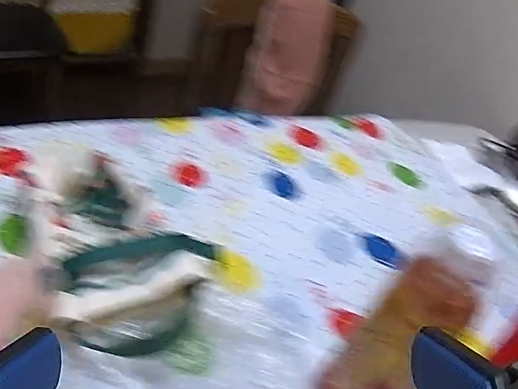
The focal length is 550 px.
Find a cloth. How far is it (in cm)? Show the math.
Location: (292, 36)
Edge pixels: (251, 43), (326, 60)
Size in pixels = sqrt((326 - 251)^2 + (60 - 43)^2) = 77 px
Physical size ≈ 17.1 cm
Distance = focal length * physical size / size in pixels = 550 * 17.1 / 77 = 122.1 cm
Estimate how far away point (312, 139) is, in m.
0.68
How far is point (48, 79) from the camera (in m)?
1.40
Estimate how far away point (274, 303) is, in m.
0.45
